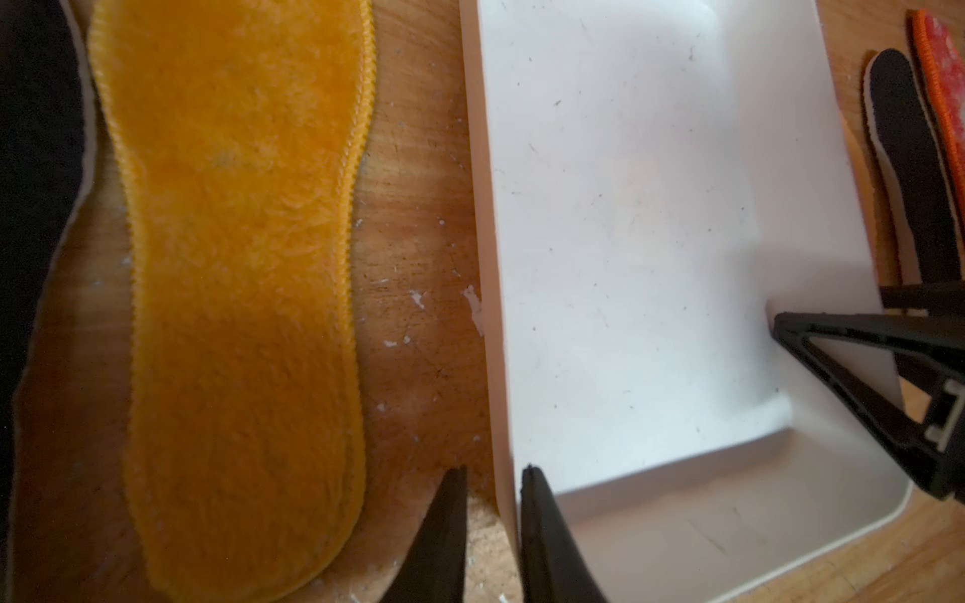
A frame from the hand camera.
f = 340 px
[request] how far the amber fleece insole at (236, 84) from gripper fingers
[reply] 14.0 cm, roughly.
